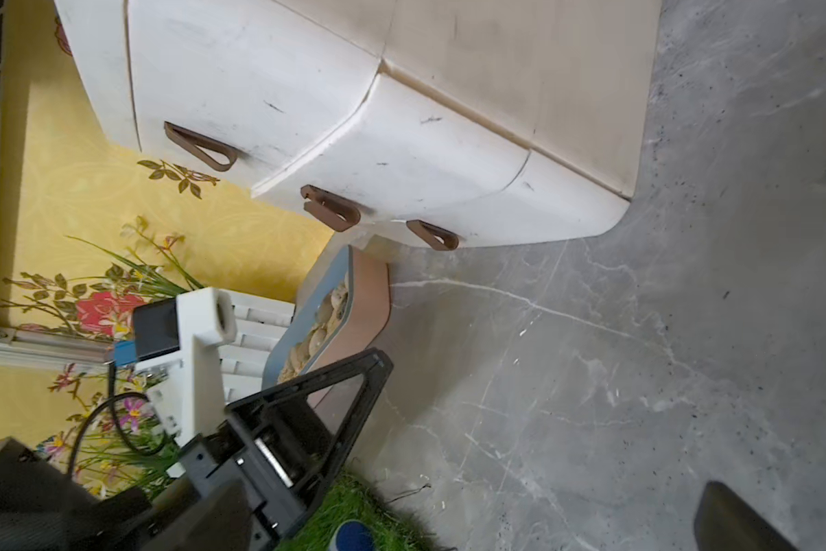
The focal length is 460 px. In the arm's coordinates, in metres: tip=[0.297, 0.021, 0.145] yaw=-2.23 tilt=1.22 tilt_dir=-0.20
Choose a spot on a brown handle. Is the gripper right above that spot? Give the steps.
Brown handle: at (328, 208)
Where the gripper would land: (760, 522)
Gap right in the picture ≈ -0.176 m
Gap up in the picture ≈ 0.171 m
Picture right, in the arm's axes = (cos(yaw), sin(yaw)) = (cos(-2.23), sin(-2.23)) = (-0.612, -0.790)
Picture up, in the arm's axes = (-sin(yaw), cos(yaw)) = (0.790, -0.612)
Move = gap right × picture right + gap up × picture up = -0.176 × (-0.612, -0.790) + 0.171 × (0.790, -0.612) = (0.243, 0.034) m
Goal = tip + move = (0.297, 0.021) + (0.243, 0.034) = (0.540, 0.055) m
Distance to move = √(0.243² + 0.034²) = 0.245 m
Lined up (within 0.02 m)? 0.245 ≥ 0.02, so no
